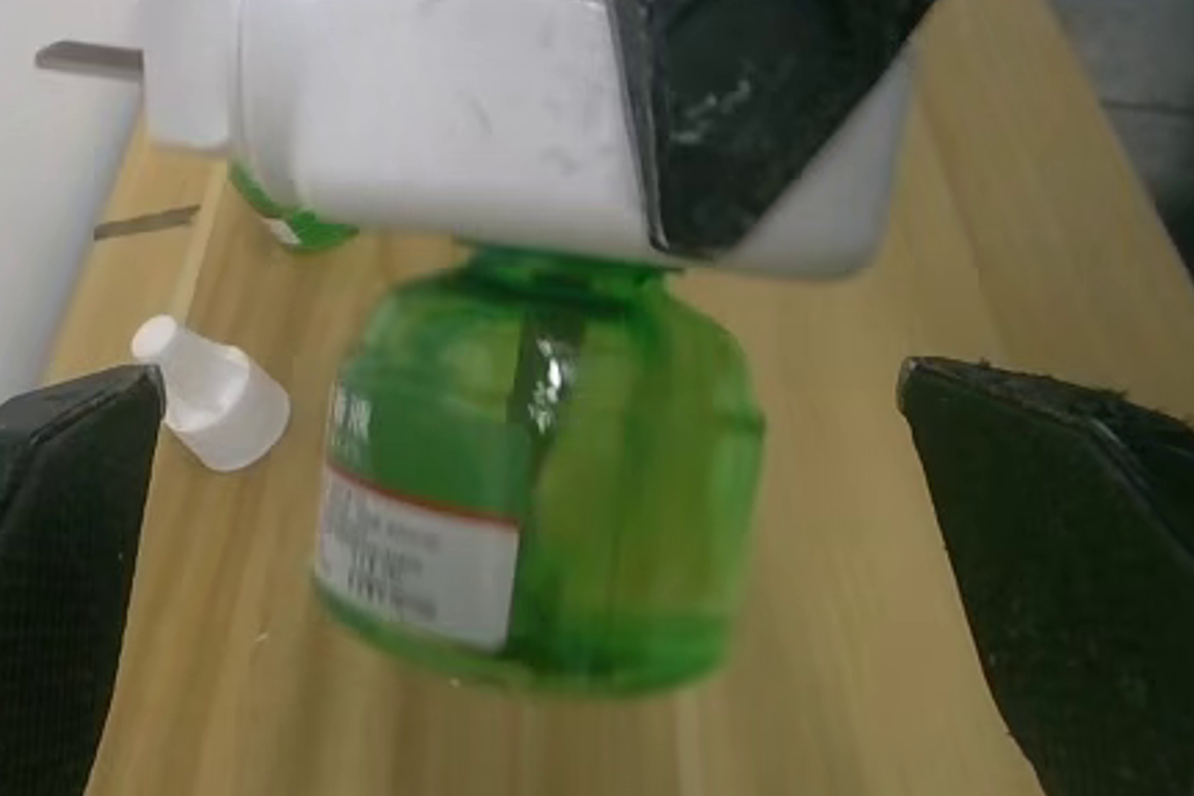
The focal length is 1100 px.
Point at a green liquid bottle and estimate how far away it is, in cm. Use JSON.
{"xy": [532, 476], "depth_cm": 9.3}
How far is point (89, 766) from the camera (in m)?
0.080
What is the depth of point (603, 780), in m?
0.184
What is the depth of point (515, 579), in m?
0.095
